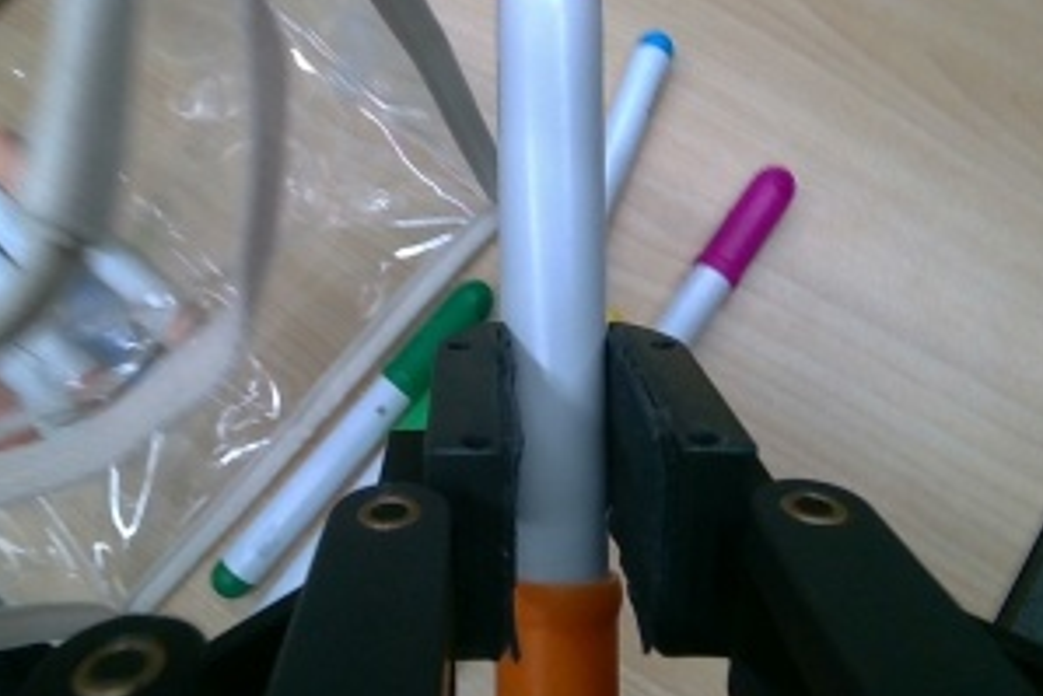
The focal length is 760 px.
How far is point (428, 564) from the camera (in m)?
0.066
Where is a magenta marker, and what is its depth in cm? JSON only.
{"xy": [715, 278], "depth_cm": 25.8}
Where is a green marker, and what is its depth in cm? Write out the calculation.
Position in the image: (306, 494)
Endpoints: (219, 594), (486, 287)
Apparent span = √((486 - 219)² + (594 - 287)²) = 407 px
Real span ≈ 13.3 cm
Depth = focal length × real span / apparent span = 760 × 13.3 / 407 = 24.8 cm
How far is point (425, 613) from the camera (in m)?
0.060
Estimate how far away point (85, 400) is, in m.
0.272
